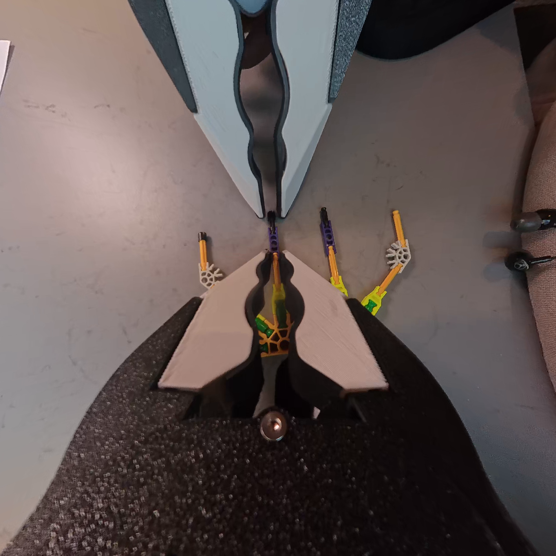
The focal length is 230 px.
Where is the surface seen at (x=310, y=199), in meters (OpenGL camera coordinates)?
(0.022, 0.054, -0.161)

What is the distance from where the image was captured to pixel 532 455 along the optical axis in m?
0.134

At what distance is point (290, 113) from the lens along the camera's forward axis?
0.112 meters

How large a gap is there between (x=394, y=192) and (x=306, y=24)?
4.17 inches

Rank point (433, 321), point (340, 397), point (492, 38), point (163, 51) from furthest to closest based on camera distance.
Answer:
point (492, 38)
point (433, 321)
point (163, 51)
point (340, 397)

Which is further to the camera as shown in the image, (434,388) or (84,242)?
(84,242)

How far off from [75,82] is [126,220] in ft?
0.393

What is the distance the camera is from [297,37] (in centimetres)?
9.5

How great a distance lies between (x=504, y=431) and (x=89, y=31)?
0.400 m

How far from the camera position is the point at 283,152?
124mm

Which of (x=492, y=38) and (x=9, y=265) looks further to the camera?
(x=492, y=38)

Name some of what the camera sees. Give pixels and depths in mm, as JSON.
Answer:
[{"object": "purple connector", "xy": [273, 240], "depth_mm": 153}, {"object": "grey table", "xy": [90, 150], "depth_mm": 167}, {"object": "orange hub", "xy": [275, 337], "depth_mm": 145}, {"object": "white sheet", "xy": [3, 66], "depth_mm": 178}, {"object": "small black cap", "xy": [271, 215], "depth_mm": 155}]

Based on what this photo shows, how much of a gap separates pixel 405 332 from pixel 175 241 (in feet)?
0.528

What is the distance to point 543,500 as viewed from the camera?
0.131m

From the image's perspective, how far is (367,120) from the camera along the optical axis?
0.170 meters

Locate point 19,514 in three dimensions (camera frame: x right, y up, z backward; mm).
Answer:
(-146, -134, -132)

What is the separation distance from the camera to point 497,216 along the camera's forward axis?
0.158 meters

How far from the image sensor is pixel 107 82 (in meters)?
0.176
